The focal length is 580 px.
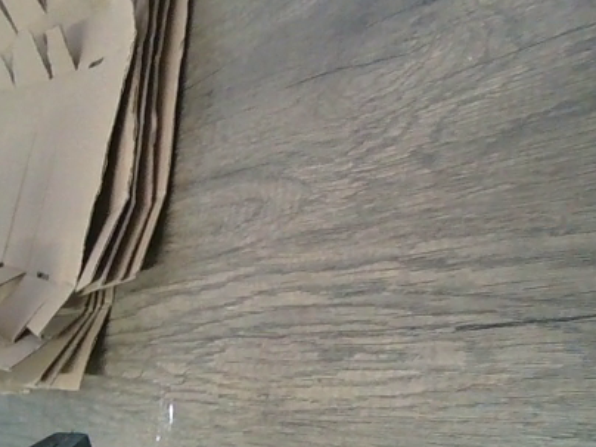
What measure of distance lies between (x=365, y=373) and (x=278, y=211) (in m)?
0.10

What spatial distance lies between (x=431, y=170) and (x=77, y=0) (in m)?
0.46

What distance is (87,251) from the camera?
387 millimetres

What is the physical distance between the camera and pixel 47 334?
1.283 feet

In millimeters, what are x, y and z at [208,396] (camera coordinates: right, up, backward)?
(-48, -94, -314)

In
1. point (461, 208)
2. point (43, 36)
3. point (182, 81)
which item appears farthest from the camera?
point (43, 36)

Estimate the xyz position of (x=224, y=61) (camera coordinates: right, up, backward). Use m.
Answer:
(-0.046, 0.105, -0.386)

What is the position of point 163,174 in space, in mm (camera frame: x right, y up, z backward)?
(-88, 31, -392)

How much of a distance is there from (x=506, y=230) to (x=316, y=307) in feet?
0.33

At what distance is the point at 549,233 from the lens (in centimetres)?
20.3

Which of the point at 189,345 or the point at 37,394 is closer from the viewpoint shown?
the point at 189,345

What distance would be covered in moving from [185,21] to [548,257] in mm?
322

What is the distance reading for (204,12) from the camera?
0.42 metres

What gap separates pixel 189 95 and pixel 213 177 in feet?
0.25

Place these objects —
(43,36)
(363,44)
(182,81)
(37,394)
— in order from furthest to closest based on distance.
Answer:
(43,36) → (37,394) → (182,81) → (363,44)

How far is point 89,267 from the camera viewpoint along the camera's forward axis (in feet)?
1.21

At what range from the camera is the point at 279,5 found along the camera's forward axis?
36.0cm

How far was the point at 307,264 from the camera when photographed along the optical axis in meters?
0.29

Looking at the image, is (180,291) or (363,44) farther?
(180,291)

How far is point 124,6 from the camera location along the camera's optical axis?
42.4cm

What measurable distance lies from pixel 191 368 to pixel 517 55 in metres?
0.23

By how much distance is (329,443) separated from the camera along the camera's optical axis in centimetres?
24.9

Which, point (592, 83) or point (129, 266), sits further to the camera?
point (129, 266)
